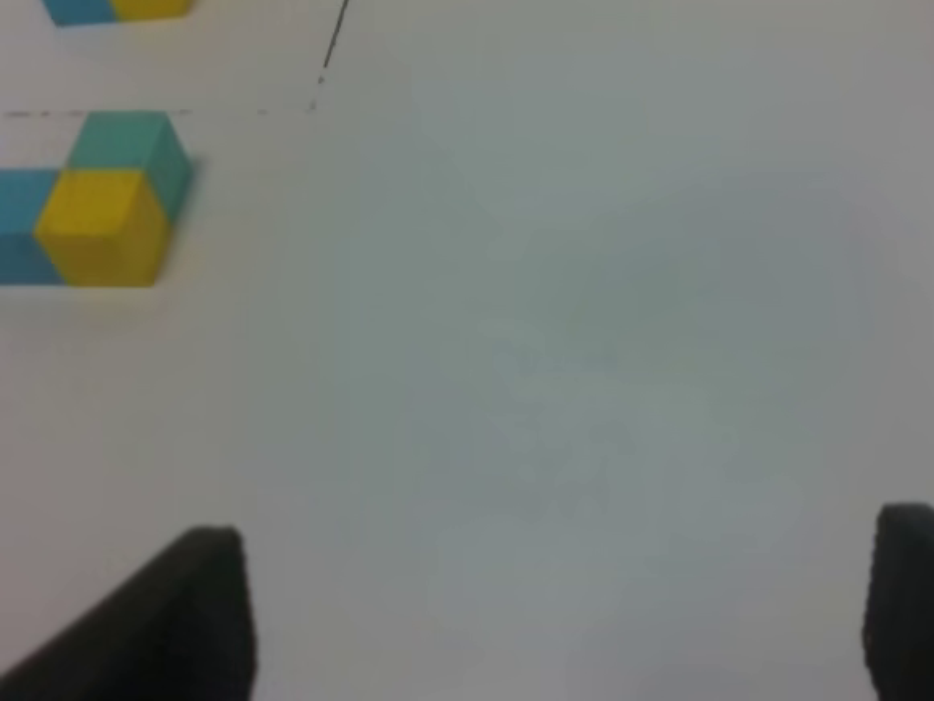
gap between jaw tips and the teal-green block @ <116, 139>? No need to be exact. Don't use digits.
four hundred six millimetres
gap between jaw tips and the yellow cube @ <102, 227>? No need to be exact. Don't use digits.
three hundred sixty-four millimetres
